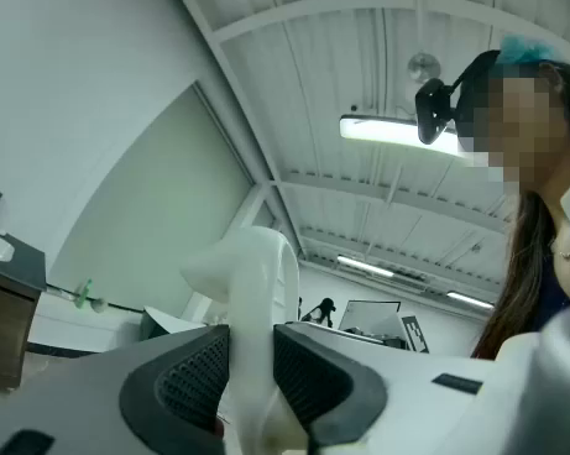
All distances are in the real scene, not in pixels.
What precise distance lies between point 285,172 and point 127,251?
2.243 meters

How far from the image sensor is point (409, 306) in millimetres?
4349

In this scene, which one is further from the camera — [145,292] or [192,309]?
[192,309]

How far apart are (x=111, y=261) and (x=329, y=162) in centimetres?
252.1

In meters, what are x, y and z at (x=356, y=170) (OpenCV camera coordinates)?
(0.889, -0.703, 2.250)

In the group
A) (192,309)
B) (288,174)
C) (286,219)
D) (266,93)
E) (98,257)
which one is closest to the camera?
(98,257)

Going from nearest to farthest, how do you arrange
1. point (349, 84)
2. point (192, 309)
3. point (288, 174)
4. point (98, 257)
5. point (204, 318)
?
point (98, 257) < point (349, 84) < point (192, 309) < point (204, 318) < point (288, 174)

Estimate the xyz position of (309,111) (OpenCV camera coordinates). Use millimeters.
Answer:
(283, -1178, 1776)

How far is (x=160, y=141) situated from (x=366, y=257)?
3.847m

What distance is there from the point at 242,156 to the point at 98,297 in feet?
7.082

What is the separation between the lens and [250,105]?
1.688m

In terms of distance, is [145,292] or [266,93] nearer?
[145,292]

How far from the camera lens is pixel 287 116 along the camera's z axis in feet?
6.252

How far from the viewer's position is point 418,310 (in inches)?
167.22

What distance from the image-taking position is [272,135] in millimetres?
2197

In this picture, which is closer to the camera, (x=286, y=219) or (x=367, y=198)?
(x=367, y=198)

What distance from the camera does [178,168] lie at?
1.504 m

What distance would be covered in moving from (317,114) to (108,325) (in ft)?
8.781

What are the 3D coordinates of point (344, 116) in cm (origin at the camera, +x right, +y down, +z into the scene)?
(50.4, -89.5, 141.4)

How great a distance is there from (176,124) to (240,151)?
89.5 cm

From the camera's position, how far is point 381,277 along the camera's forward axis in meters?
4.541

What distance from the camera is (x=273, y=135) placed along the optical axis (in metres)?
2.209

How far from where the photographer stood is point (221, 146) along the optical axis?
1.954 m
